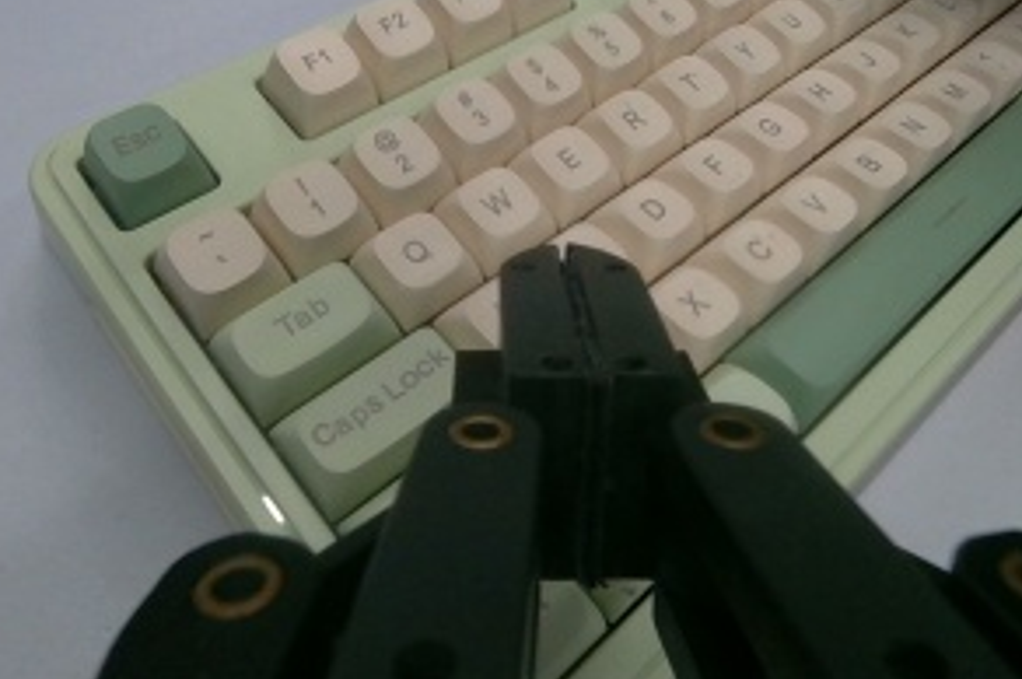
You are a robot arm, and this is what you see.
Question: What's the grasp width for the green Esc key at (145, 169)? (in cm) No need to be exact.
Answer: I'd put it at 2 centimeters.

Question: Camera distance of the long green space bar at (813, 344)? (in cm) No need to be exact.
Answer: It's about 14 centimeters away.

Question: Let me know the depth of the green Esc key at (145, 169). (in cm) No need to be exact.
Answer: Around 13 centimeters.

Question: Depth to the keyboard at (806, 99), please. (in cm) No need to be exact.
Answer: Approximately 17 centimeters.

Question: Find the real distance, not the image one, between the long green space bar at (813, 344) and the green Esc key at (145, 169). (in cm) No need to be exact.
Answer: Looks like 12 centimeters.

